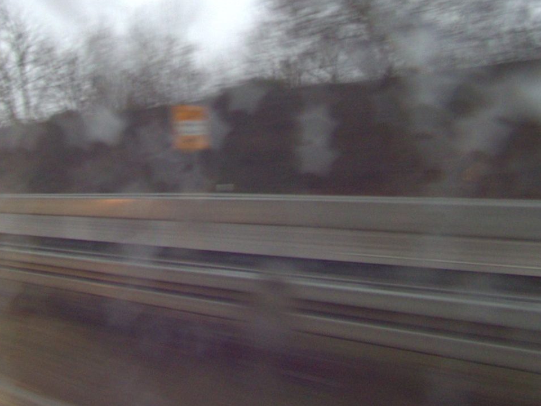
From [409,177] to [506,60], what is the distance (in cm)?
491

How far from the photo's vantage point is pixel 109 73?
28.8 meters

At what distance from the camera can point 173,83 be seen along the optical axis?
25285 millimetres

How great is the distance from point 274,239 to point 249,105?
83.4 ft

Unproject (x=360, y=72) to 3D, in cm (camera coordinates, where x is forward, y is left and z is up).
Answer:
(2204, -334, 482)

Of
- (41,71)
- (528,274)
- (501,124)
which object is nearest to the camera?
(528,274)

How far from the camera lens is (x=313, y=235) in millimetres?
3662

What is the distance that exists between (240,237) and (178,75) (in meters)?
22.3

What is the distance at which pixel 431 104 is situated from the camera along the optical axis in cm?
2117

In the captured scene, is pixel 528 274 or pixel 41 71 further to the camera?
pixel 41 71

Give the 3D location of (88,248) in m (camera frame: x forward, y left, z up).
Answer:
(10.94, 3.66, -0.91)

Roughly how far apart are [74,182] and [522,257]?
31972mm

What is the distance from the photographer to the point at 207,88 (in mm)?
25763

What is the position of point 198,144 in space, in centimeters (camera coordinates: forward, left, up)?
(2630, 343, 271)

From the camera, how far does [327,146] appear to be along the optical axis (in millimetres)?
25348

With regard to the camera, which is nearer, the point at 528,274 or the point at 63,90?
the point at 528,274

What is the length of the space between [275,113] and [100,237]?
1630 cm

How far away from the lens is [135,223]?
444 centimetres

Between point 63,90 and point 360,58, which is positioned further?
point 63,90

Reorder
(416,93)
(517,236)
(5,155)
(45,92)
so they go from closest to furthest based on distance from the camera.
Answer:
(517,236), (416,93), (45,92), (5,155)

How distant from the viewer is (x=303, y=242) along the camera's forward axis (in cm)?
374

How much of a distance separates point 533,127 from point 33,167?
26051mm

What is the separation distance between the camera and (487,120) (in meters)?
20.1
